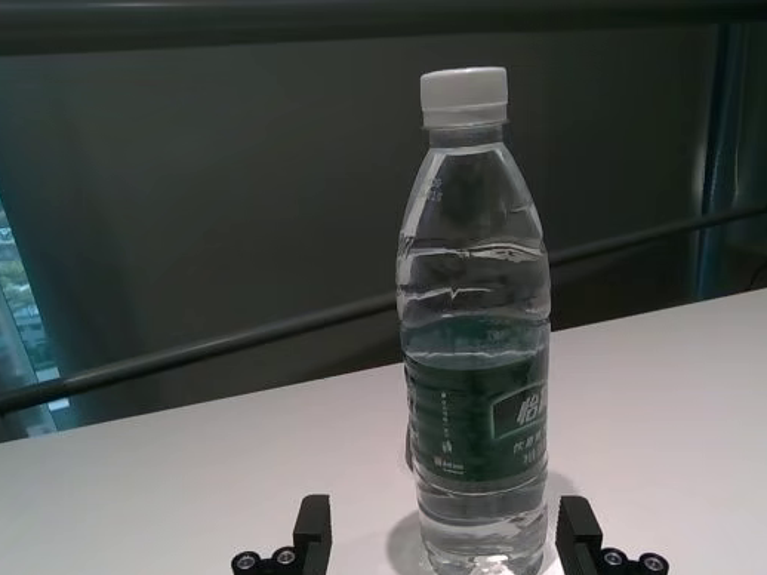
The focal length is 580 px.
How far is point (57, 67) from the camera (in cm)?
64.5
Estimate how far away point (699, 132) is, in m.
1.033
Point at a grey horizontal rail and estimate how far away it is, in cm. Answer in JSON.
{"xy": [117, 371], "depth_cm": 69.7}
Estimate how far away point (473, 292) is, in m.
0.216
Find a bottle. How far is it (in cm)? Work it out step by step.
Position in the image: (473, 280)
Endpoints: (400, 331), (548, 331)
Size in the image = 548 - 400 = 148 px
True size: about 6.0 cm
Distance from the camera = focal length * true size / size in the image = 580 * 6.0 / 148 = 23.5 cm
